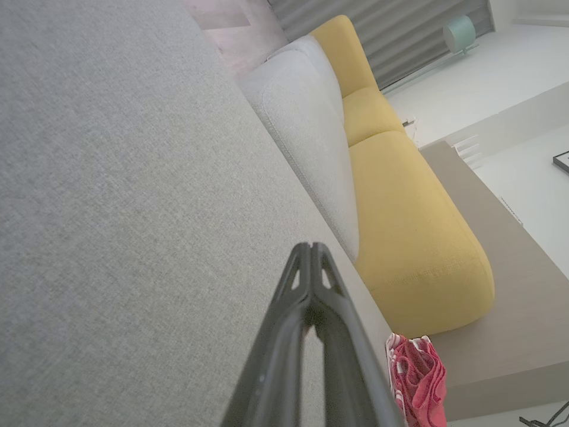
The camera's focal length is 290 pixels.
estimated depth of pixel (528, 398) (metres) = 0.79
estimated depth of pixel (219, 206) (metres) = 0.27
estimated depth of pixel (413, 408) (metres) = 0.42
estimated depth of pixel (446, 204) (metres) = 0.96
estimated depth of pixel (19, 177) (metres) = 0.15
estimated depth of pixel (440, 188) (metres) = 1.06
